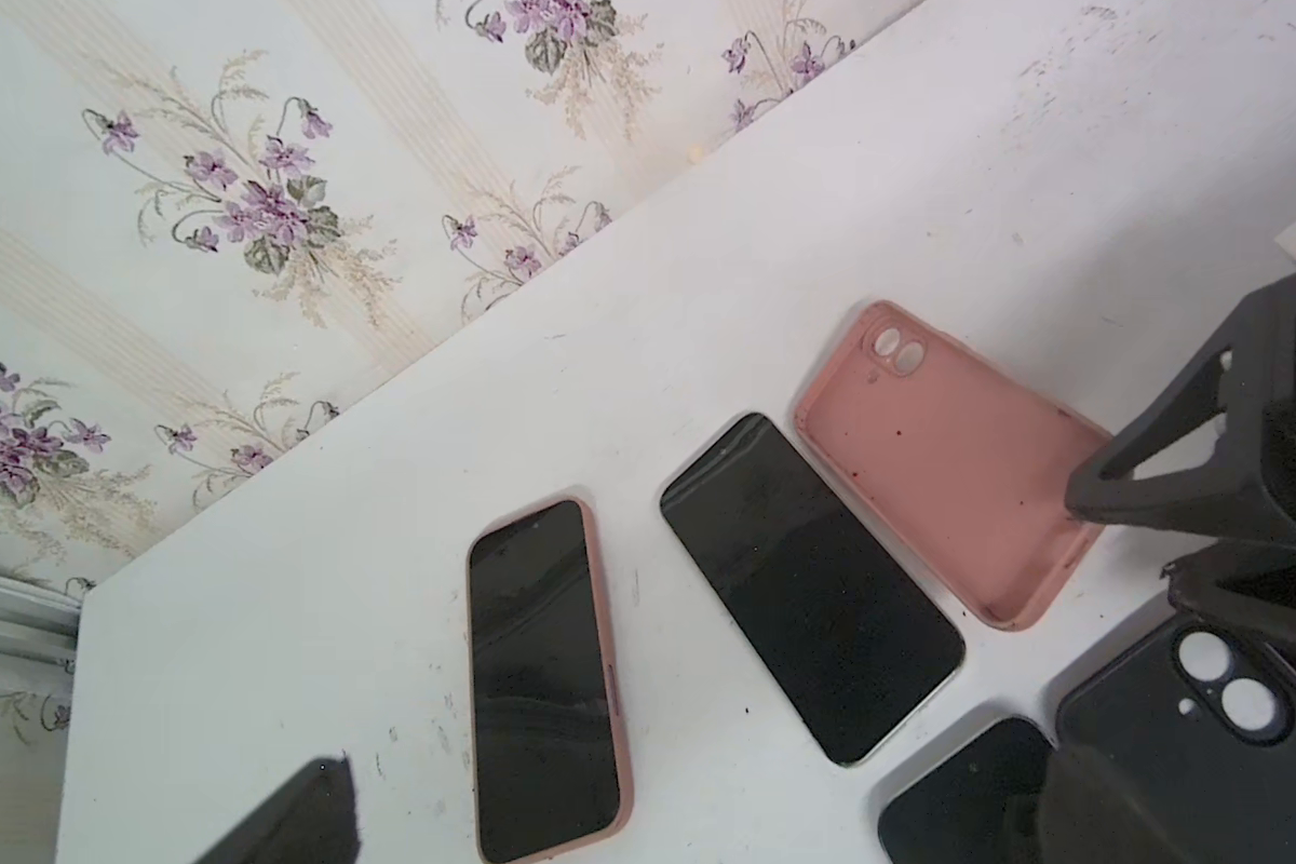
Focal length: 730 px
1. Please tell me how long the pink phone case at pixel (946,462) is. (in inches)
5.6 in.
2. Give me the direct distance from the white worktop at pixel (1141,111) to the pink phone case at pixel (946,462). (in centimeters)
21.0 cm.
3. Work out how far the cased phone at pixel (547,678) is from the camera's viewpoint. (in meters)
0.345 m.
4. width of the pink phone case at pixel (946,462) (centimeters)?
8.8 cm.
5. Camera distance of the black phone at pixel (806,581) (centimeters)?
32.2 cm.
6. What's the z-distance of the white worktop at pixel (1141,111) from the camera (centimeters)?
37.9 cm.
